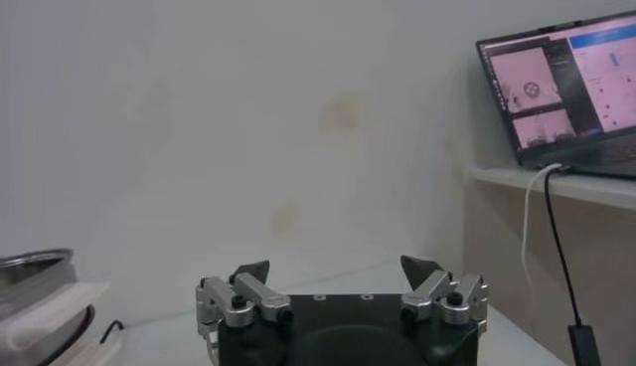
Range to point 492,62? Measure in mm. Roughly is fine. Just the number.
624
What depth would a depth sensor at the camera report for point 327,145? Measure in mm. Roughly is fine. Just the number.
647
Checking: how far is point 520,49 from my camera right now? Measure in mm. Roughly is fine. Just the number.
633
